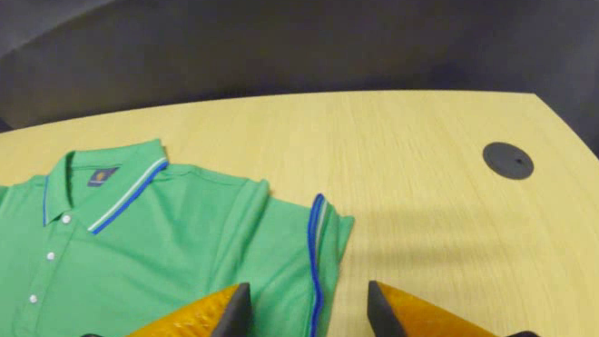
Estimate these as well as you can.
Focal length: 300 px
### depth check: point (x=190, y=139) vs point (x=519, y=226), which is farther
point (x=190, y=139)

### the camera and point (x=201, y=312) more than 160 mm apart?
no

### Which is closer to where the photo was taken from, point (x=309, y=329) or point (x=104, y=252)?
point (x=309, y=329)

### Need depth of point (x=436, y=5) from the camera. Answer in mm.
approx. 253 mm

